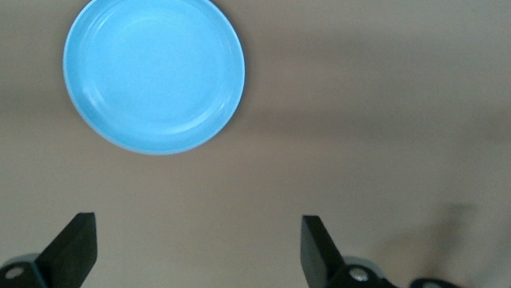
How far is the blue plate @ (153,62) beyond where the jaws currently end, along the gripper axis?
24.6 cm.
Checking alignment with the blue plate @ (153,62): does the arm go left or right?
Left.
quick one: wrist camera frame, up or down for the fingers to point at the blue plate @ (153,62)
Up.
